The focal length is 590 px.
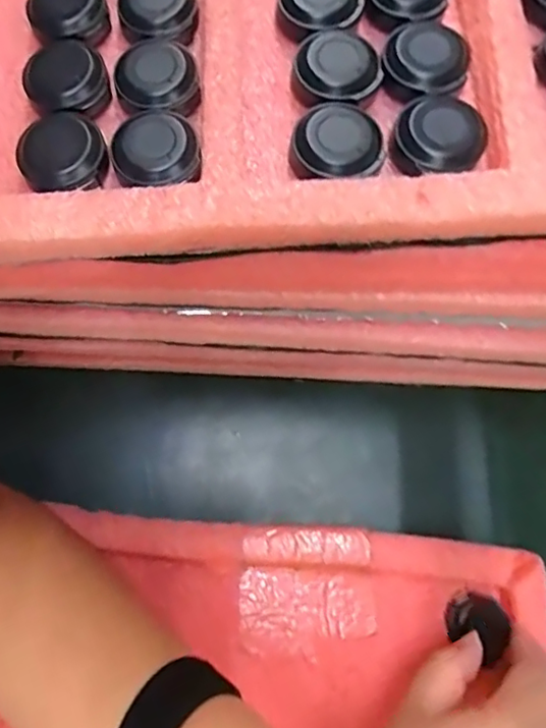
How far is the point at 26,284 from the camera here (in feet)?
0.729

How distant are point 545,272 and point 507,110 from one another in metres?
0.062

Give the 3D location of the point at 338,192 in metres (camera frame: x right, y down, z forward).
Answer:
(0.020, -0.054, 0.183)

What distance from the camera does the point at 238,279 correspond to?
0.221 metres

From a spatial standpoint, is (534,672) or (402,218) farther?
(534,672)

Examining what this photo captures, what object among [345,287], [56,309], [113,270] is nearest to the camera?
[113,270]

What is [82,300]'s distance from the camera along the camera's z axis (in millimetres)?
247

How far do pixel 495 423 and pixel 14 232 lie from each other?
1.122ft

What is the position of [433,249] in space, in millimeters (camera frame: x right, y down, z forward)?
(55, -41, 210)

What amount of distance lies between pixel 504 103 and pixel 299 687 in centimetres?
31.4

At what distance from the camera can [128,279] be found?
0.219m

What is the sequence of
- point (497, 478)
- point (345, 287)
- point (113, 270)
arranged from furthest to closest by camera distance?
point (497, 478) → point (345, 287) → point (113, 270)

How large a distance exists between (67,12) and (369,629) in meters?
0.348

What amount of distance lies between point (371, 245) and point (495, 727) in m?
0.220

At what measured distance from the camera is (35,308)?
0.258m

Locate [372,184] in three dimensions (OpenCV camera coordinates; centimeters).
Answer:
(3.0, -5.7, 18.5)

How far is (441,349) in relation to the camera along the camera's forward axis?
285 millimetres

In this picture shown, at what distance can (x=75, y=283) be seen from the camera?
22.4 cm

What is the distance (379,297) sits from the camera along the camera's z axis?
24.2 centimetres

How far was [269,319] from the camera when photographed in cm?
27.2

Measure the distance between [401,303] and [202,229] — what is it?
0.104m

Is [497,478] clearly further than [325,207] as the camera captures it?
Yes
